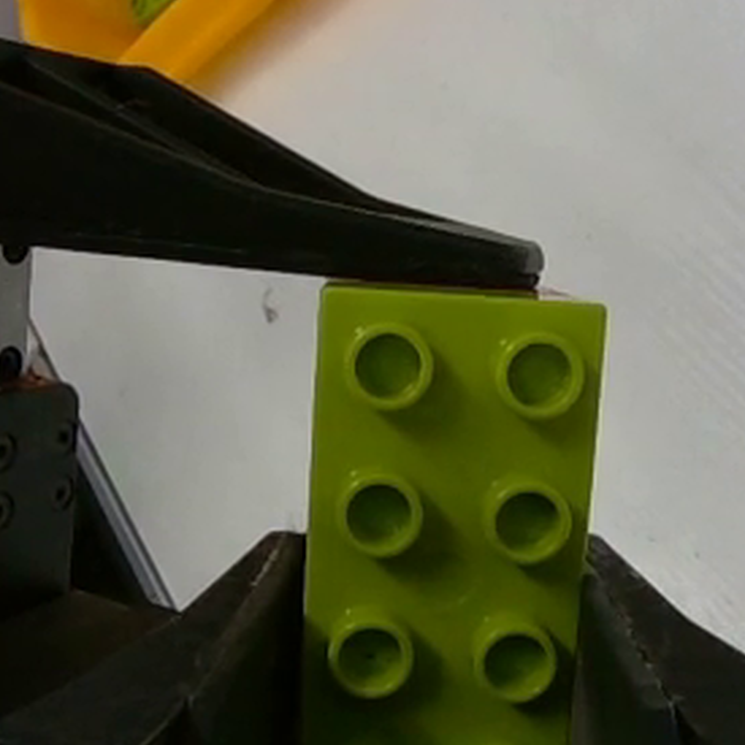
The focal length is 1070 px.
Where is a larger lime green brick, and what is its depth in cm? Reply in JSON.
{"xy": [456, 396], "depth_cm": 11.6}
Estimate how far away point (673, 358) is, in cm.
36.3
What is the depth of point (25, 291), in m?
0.18
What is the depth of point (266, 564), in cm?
12.9
